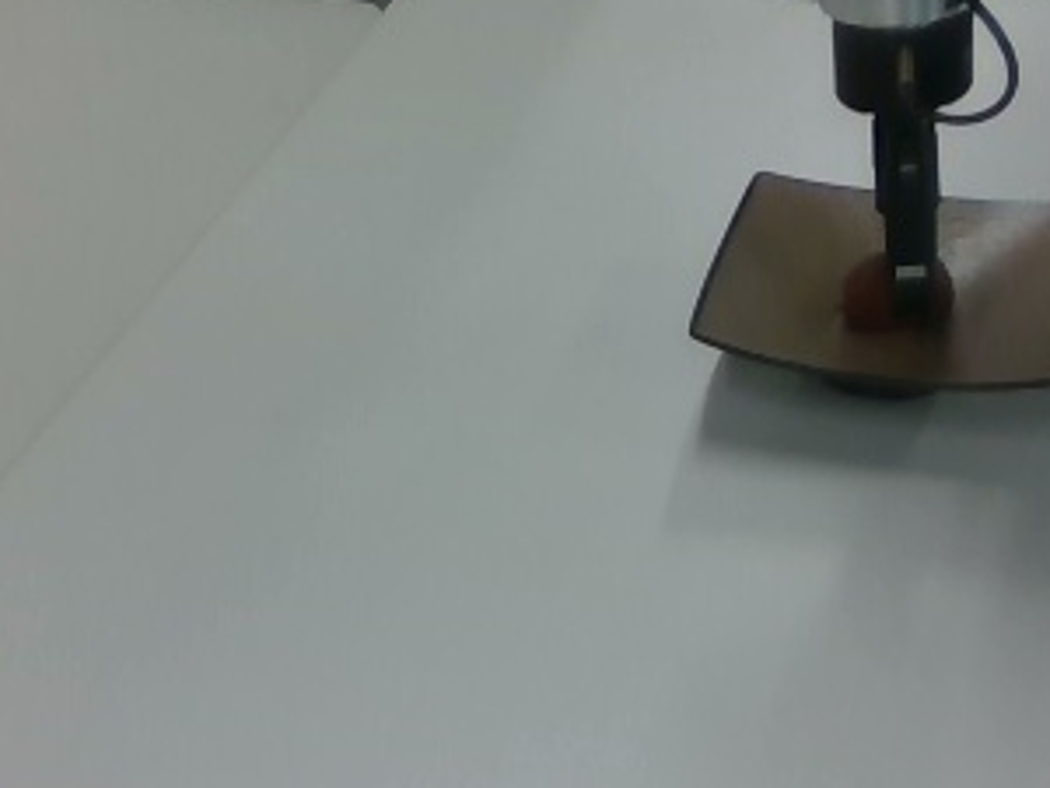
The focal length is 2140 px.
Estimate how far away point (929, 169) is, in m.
1.156
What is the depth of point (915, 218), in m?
1.172
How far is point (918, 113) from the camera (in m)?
1.169
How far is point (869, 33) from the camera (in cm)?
116.6
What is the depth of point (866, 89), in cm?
117.2
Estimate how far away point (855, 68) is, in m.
1.171
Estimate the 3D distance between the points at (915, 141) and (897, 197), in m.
0.039
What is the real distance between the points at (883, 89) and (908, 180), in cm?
5.2
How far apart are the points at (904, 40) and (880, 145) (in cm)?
6.0
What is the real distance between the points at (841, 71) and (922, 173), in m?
0.076
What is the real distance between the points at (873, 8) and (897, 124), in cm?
7.1
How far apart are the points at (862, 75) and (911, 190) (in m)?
0.069
